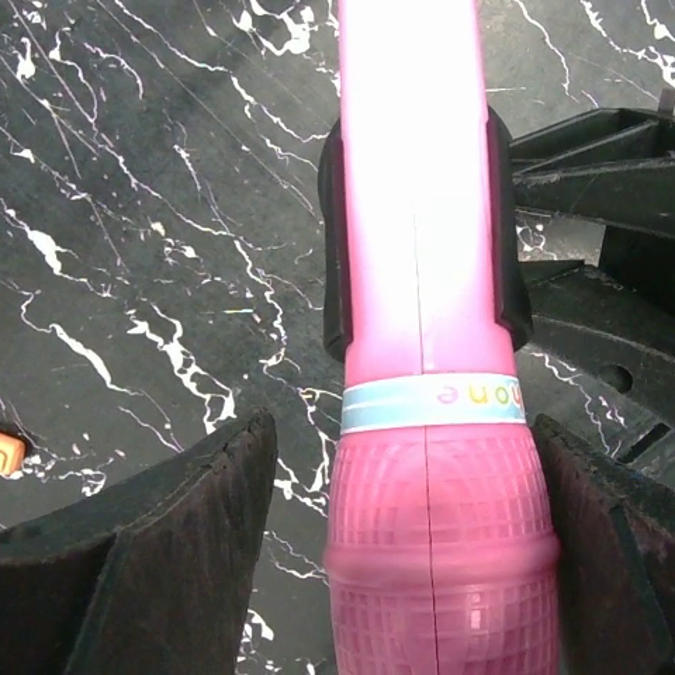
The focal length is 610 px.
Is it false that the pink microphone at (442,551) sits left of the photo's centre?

yes

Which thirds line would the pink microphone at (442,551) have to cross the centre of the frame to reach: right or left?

left

